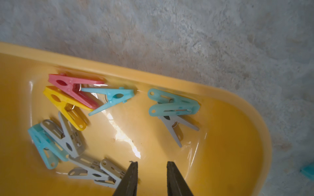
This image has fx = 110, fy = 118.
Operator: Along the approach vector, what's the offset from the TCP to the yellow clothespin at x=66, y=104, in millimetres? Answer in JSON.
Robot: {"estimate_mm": 45}
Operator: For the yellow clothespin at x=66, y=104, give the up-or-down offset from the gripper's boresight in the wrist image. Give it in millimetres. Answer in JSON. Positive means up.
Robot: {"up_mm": 31}
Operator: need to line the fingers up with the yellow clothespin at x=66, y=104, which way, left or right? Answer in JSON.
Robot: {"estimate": "left"}
